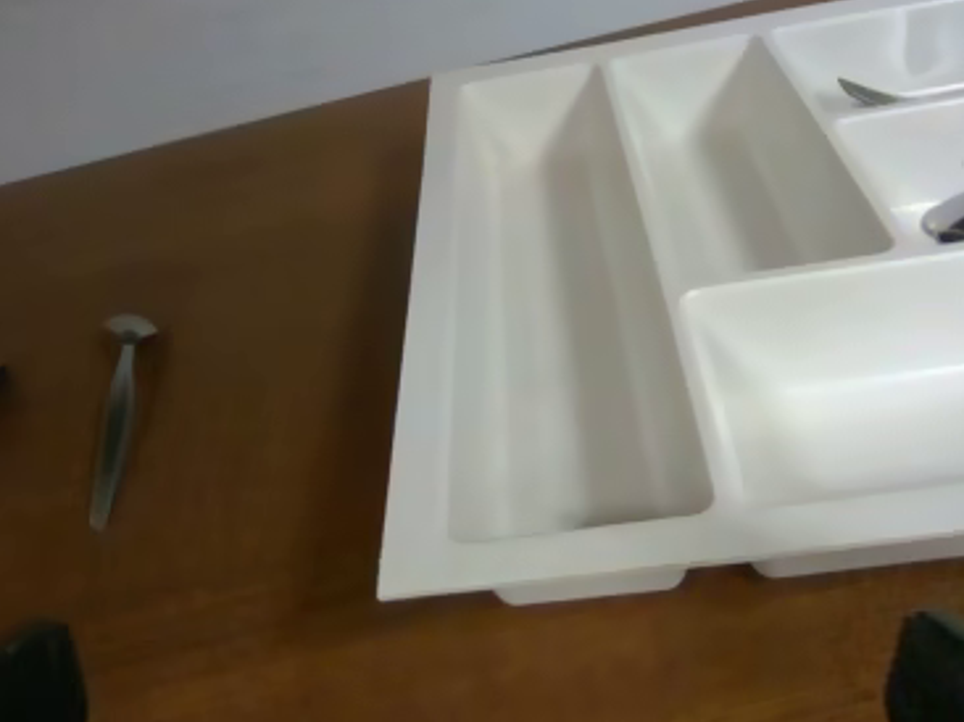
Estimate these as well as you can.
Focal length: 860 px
- the metal spoon near x=130, y=328 sideways correction: left 175 millimetres
- approach-axis distance from fingertips to the metal spoon near x=130, y=328: 303 millimetres
